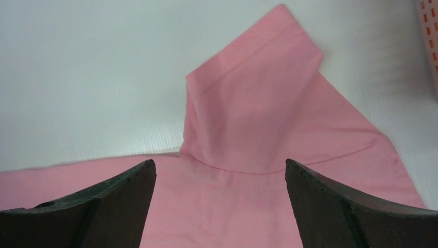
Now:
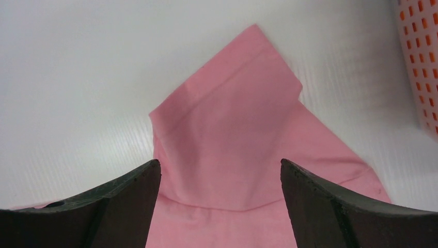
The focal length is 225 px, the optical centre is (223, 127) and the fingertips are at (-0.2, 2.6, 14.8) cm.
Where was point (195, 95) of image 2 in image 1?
[226, 65]
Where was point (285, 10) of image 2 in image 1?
out of view
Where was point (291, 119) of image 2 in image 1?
[311, 89]
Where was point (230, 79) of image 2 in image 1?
[257, 52]
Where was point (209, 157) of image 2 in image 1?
[235, 122]
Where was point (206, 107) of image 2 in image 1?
[235, 76]
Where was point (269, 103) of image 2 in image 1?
[292, 74]
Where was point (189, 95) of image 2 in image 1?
[220, 65]
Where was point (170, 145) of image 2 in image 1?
[201, 107]
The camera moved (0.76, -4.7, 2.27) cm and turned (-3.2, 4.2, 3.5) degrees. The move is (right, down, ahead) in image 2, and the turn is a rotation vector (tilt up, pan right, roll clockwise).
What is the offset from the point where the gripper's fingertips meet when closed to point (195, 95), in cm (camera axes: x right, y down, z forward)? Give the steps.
Same point in image 1: (226, 65)
Lens distortion: small
Without the rotation = (226, 65) rotated by (3.2, -4.2, -3.5) degrees = (205, 52)
Shift in y = 52 − 95 = -43 px
Pixels from centre = 52 − 127 = -75 px
Depth = (focal length × move down − pixels from centre × move ahead) ÷ shift = (225 × (-4.7) − (-75) × 2.27) ÷ (-43) = (-1057.5 − (-170.25)) ÷ (-43) = -887.25 ÷ (-43) = 20.6 cm
Right of the camera = (x − centre x) × depth ÷ focal length = (195 − 223) × 20.6 ÷ 225 = -2.6 cm
Down from the camera = (y − centre y) × depth ÷ focal length = (95 − 127) × 20.6 ÷ 225 = -2.9 cm
From the fingertips = (right, down, depth) − fingertips = (-2.6, -2.9, 20.6) − (-0.2, 2.6, 14.8) = (-2.4, -5.5, 5.8) cm
Would closing now pinch that exact spot? no
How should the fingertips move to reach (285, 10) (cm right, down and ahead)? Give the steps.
Same point in image 1: out of view, so can't triangulate
Estimated depth ≈ 18.6 cm
Right of the camera = (x − centre x) × depth ÷ focal length = (285 − 223) × 18.6 ÷ 225 = 5.1 cm
Down from the camera = (y − centre y) × depth ÷ focal length = (10 − 127) × 18.6 ÷ 225 = -9.7 cm
From the fingertips = (right, down, depth) − fingertips = (5.1, -9.7, 18.6) − (-0.2, 2.6, 14.8) = (5.3, -12.3, 3.8) cm
Would closing now pinch that exact spot? no
